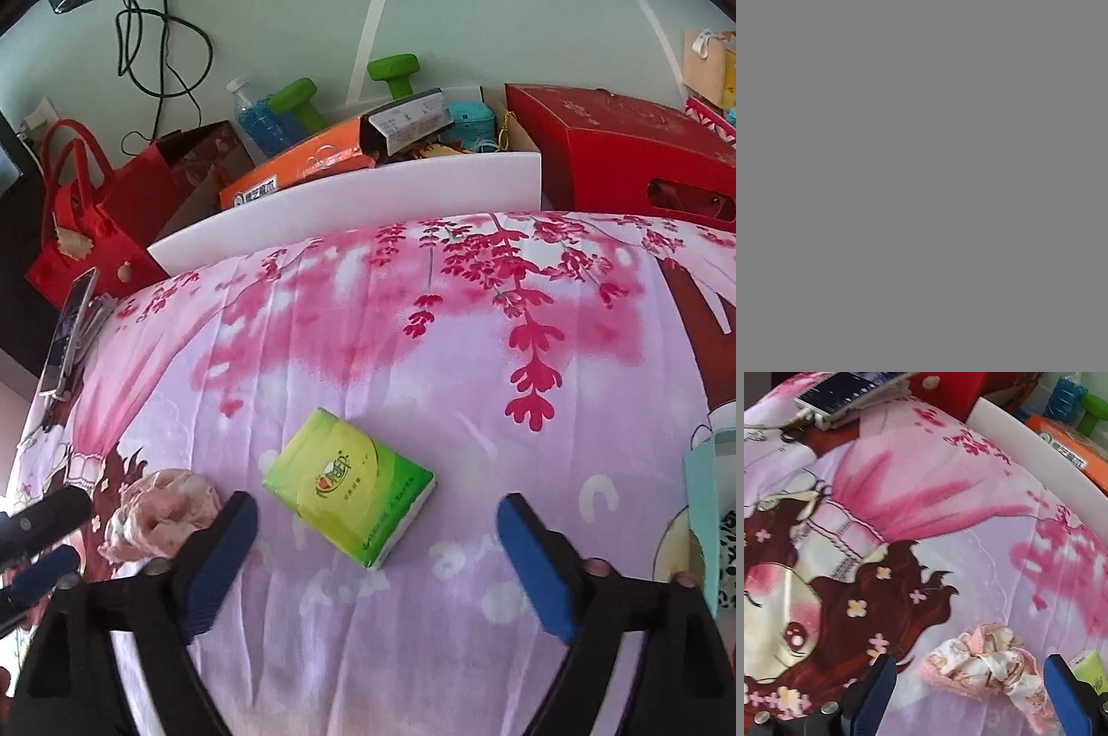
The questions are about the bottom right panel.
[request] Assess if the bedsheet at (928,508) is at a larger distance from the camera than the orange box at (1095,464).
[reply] No.
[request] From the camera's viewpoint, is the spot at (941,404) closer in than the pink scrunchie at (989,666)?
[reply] No.
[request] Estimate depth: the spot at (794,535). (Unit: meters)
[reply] 0.168 m.
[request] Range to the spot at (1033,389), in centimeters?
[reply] 45.2 cm.
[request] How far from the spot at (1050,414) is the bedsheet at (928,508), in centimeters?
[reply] 43.6 cm.
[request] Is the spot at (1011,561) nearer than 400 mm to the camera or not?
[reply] Yes.
